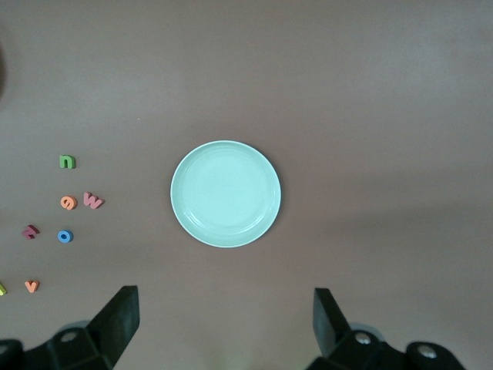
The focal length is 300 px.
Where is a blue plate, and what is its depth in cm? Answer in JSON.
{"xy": [225, 184], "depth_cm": 55.4}
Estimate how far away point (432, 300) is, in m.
0.591
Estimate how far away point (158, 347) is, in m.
0.639
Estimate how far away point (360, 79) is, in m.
0.512
